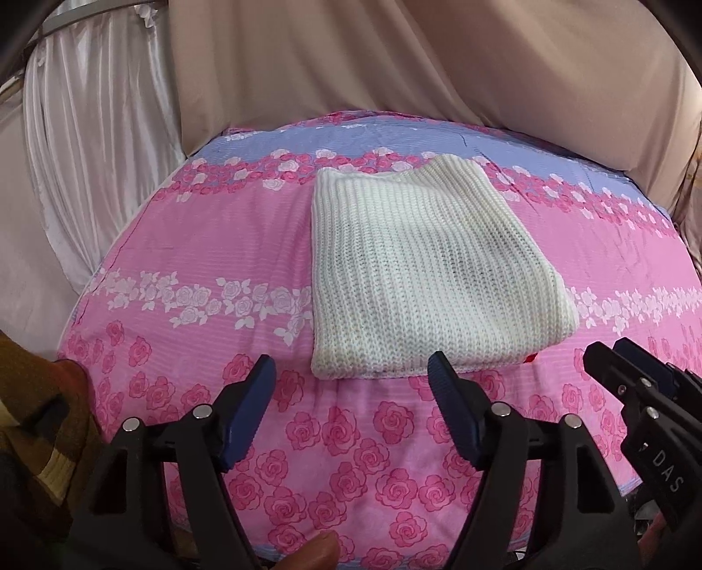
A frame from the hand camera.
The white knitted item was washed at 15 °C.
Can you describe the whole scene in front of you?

I'm looking at a pink and blue cloth printed with roses, with a white knitted item lying on it. Beige fabric hangs along the back and shiny whitish fabric hangs at the left. Black gripper fingers are visible in the foreground.

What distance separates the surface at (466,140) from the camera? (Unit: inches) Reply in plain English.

The depth is 20.4 inches.

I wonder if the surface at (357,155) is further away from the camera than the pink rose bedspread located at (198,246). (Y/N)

Y.

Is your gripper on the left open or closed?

It is open.

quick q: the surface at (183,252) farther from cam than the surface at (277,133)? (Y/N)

N.

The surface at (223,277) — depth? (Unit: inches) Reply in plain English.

About 12.0 inches from the camera.

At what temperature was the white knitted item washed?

15 °C

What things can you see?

White knitted item, rose-patterned cloth, beige fabric, whitish drape, black grippers

